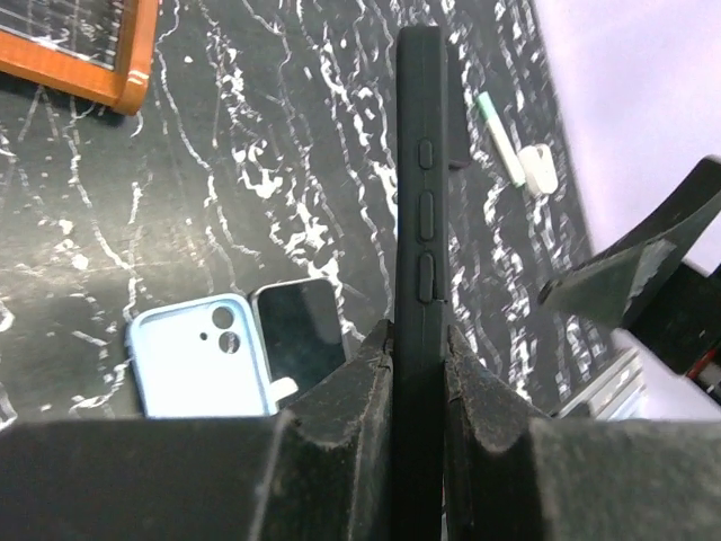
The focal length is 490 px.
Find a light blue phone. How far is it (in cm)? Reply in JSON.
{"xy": [194, 343], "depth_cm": 31.8}
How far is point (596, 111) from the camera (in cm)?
75.5
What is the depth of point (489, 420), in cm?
7.7
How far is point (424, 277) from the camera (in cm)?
11.0
